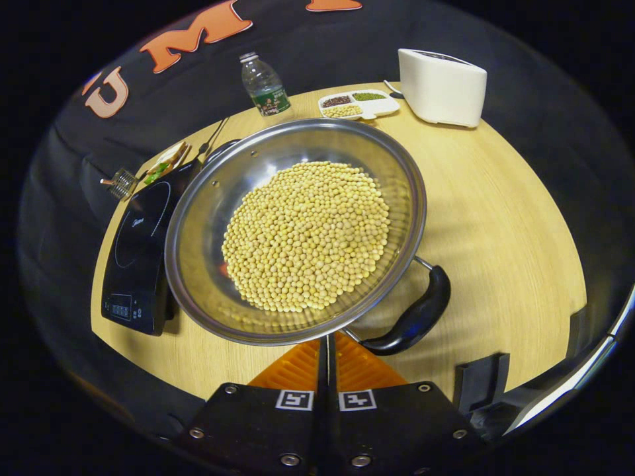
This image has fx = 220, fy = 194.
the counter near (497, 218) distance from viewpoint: 20.0 centimeters
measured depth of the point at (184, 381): 19.0 centimeters
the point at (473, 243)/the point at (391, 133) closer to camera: the point at (473, 243)
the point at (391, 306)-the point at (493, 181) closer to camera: the point at (391, 306)
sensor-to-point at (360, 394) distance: 6.1 centimeters
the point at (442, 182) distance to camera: 24.7 centimeters
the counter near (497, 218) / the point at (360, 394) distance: 26.5 centimeters
